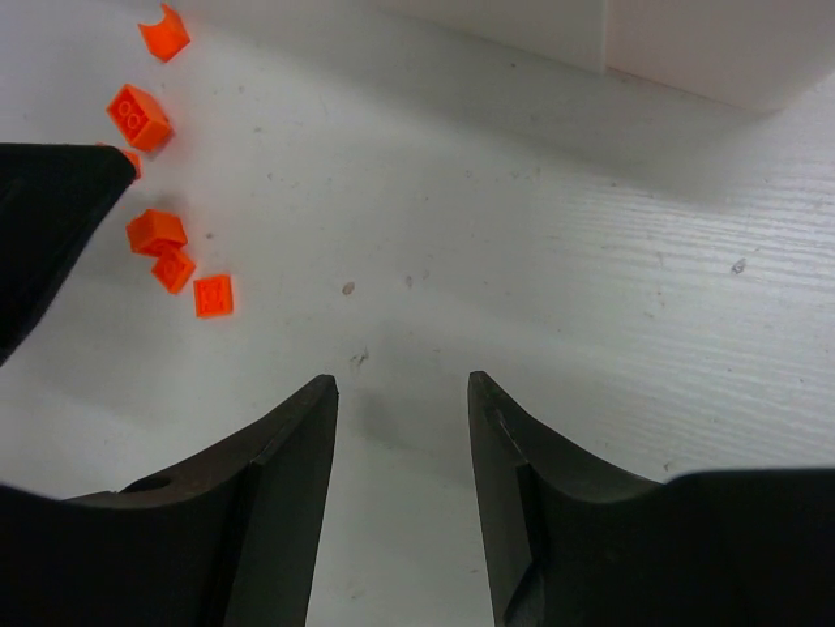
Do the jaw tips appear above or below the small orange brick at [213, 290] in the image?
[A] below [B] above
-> A
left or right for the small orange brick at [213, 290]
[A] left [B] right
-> A
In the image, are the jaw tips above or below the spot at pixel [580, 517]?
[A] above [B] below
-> A
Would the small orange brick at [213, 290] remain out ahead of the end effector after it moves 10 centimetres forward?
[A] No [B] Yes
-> A
